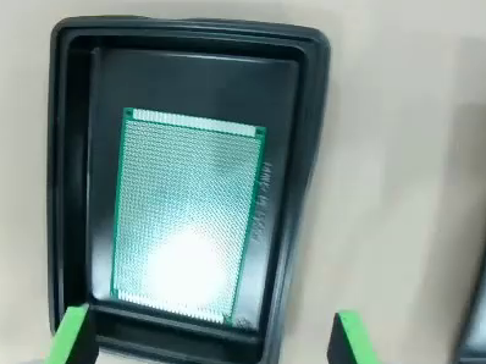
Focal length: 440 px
For my lab report, what is the width of the BCB near <188, 215>?
(1) 0.081 m
(2) 0.052 m
1

Say how far the tray near <66, 174> is from the BCB near <188, 215>.
(1) 0.148 m
(2) 0.073 m
(3) 0.051 m
(4) 0.104 m
2

What's the distance from my viewpoint to the tray near <66, 174>?
(1) 0.081 m
(2) 0.234 m
(3) 0.396 m
(4) 0.138 m
2

